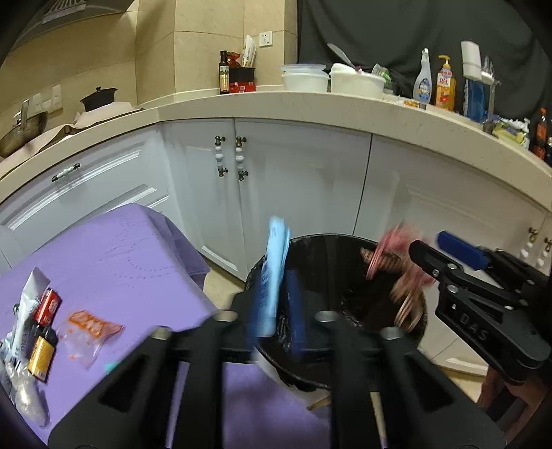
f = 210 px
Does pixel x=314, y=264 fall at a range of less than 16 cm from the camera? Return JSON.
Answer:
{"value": false}
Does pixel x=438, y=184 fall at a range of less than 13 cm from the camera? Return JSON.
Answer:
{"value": false}
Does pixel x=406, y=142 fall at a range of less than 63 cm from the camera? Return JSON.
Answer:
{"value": true}
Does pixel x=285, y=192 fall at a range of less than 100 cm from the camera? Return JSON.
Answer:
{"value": true}
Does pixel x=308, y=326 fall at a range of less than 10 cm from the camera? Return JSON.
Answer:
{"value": true}
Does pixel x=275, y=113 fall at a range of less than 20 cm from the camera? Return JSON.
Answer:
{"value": false}
